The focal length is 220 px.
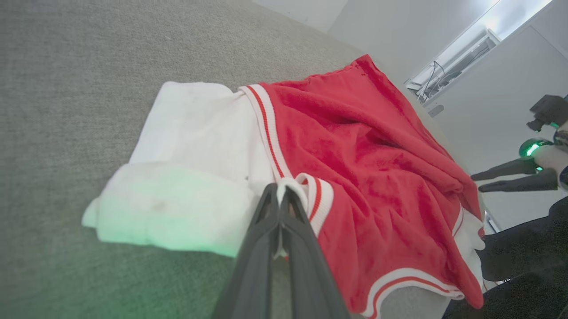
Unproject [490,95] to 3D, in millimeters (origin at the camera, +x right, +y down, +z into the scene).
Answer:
(1089, -308, 1094)

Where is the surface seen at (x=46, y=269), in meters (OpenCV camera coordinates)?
(-0.097, 0.047, 0.083)

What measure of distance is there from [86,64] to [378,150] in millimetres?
261

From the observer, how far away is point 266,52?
0.259m

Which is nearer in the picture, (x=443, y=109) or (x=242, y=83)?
(x=242, y=83)

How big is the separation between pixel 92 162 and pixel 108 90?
0.053 meters

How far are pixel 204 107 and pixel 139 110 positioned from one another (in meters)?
0.041

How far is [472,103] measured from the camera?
117.3 centimetres

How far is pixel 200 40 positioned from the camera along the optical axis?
0.208 m

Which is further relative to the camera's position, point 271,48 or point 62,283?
point 271,48

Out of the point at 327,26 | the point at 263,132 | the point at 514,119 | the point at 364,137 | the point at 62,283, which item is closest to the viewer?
the point at 62,283

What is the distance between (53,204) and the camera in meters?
0.094

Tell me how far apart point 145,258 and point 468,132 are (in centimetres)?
159.8

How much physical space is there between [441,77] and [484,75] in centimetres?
53.8

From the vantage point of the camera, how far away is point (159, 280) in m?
0.101

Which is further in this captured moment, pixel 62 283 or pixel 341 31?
pixel 341 31

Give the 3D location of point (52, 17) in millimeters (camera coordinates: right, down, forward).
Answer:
(-165, -98, 145)

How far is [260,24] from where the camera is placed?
0.294 meters

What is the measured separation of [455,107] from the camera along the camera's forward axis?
1248mm

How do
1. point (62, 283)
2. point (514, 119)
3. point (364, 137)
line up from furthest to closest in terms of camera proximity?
1. point (514, 119)
2. point (364, 137)
3. point (62, 283)

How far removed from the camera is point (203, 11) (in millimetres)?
245

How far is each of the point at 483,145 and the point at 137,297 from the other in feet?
5.241

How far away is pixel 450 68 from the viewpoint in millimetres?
1547
